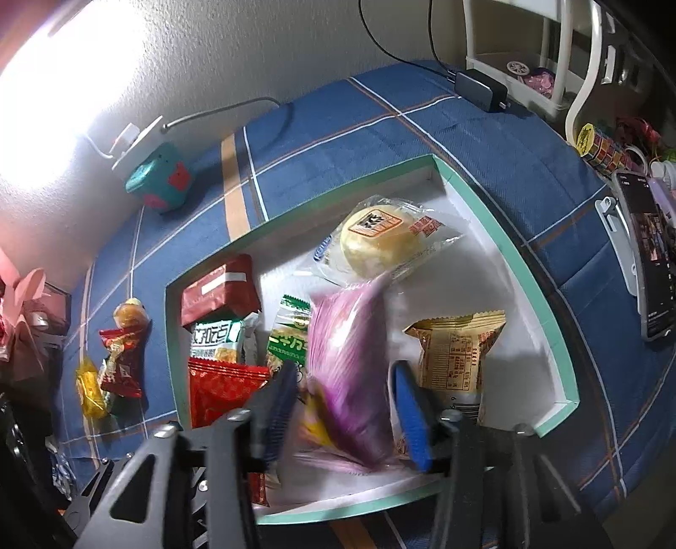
How far does pixel (508, 112) lie from the point of view of this shot? (in centimetres) A rough figure will do. Answer: 23
Please compute the straight-line distance between pixel (508, 112) and pixel (281, 138). (in centimetres) A rough figure will do. Answer: 32
Camera distance of pixel (281, 138)? (in centimetres) A rough figure will do. Answer: 30
I need to know which of pixel (388, 173) and pixel (210, 223) is farther from the camera. Answer: pixel (210, 223)
which of pixel (305, 151) and pixel (299, 297) does the camera see from farther away Answer: pixel (305, 151)
Pixel (299, 297) is how far from pixel (494, 120)? (in centimetres) A rough figure will do. Answer: 32
